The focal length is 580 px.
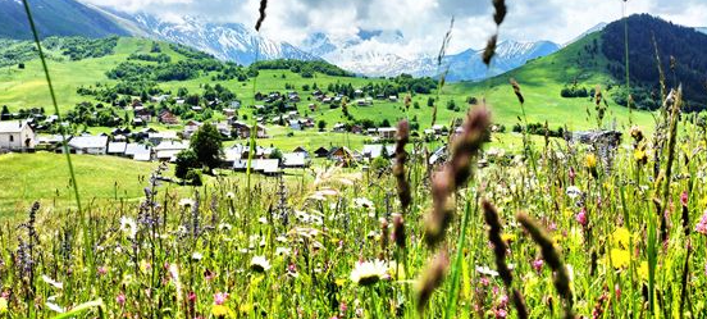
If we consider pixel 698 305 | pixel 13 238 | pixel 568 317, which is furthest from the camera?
pixel 13 238

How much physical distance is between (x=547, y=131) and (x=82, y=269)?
3.33 m

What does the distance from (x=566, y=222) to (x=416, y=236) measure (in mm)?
1115

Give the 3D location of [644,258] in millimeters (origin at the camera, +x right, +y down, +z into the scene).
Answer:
(1283, 434, 2536)

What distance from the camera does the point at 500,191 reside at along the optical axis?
5.28 meters

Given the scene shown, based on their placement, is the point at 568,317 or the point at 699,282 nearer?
the point at 568,317

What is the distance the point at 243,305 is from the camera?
243 cm

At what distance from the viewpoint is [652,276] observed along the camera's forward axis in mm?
1438

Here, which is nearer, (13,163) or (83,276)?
(83,276)

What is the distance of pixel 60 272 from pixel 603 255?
10.7 feet

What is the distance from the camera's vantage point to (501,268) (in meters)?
0.88

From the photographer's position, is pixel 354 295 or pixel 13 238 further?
pixel 13 238

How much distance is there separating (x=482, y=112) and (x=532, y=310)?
2212 millimetres

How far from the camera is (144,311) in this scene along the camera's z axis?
292cm

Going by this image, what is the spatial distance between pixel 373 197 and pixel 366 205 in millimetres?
1011

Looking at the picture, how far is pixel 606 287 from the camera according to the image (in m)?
2.43

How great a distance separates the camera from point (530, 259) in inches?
135

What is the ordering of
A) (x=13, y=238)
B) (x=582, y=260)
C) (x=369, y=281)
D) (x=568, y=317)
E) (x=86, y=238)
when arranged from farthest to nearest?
(x=13, y=238), (x=582, y=260), (x=369, y=281), (x=86, y=238), (x=568, y=317)

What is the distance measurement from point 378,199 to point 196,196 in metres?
1.56

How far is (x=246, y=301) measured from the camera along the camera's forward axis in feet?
8.43

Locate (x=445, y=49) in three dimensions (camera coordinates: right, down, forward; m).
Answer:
(0.35, -0.41, 2.18)

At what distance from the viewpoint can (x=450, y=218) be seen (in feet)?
2.29

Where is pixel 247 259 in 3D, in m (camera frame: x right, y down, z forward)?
(-0.64, 0.60, 3.51)
